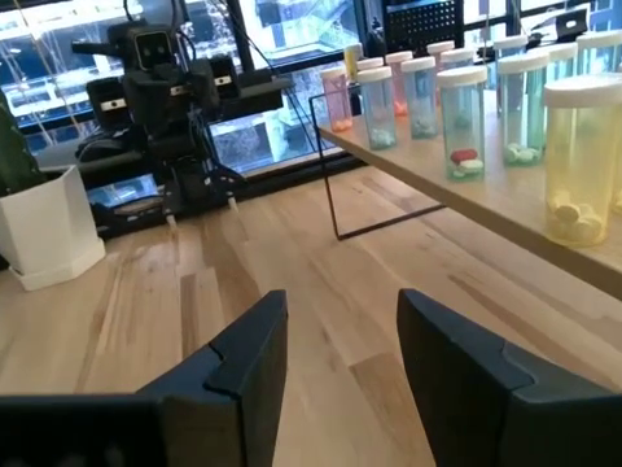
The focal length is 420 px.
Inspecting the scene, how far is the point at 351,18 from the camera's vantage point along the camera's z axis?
3.725 meters

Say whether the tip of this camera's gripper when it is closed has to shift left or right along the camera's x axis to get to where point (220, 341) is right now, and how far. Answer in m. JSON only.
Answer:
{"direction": "left", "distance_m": 0.026}

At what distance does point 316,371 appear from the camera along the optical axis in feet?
1.121

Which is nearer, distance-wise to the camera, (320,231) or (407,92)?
(407,92)

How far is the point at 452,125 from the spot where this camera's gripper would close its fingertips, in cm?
17.1

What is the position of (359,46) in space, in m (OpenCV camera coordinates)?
(0.298, -1.151, 2.575)

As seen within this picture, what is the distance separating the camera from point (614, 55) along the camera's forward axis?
0.255 meters

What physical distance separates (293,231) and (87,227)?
30.7 centimetres

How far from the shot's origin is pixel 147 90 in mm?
504

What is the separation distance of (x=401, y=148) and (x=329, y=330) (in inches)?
6.82

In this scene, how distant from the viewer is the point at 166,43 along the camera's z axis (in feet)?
1.821

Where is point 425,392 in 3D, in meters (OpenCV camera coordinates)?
(0.024, 0.033, 0.087)

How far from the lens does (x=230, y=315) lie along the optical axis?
43.7cm

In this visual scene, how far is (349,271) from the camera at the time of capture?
47.2cm

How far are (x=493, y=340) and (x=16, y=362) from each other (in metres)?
0.505

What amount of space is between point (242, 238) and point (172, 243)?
0.120 m

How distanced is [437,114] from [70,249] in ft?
1.697

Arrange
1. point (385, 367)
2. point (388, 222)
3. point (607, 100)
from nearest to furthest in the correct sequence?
point (607, 100) < point (385, 367) < point (388, 222)

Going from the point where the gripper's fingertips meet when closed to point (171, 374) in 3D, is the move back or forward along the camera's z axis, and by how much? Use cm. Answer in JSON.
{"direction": "back", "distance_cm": 4.5}

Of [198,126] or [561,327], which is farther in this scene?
[198,126]

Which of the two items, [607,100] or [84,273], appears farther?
[84,273]

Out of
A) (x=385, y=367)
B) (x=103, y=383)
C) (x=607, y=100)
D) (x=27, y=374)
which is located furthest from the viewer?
(x=27, y=374)

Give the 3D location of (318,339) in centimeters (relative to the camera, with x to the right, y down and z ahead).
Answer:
(0.6, 9.5, 37.8)

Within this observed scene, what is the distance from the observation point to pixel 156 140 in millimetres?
669

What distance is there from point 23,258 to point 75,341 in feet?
0.643

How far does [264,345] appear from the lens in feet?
0.243

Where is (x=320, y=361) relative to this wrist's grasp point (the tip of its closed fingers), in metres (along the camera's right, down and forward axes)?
(-0.002, 0.088, 0.242)
